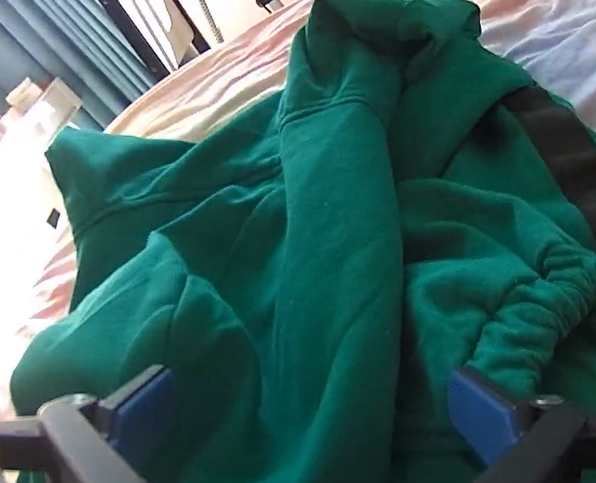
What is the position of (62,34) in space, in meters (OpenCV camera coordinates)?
(-0.947, -0.829, 1.851)

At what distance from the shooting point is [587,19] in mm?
384

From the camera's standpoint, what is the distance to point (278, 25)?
725mm

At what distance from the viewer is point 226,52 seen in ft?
2.479

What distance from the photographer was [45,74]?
1934 mm

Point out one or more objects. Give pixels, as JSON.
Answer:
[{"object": "gathered elastic band", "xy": [550, 298]}]

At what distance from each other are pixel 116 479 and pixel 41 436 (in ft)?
0.080

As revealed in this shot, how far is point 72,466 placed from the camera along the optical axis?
0.070 meters

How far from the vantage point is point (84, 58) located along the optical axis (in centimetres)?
191.8

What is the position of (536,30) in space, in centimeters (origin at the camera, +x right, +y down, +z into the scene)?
(21.5, -19.2, 41.7)

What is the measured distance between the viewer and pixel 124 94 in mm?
2015

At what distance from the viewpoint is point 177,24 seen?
1.261m
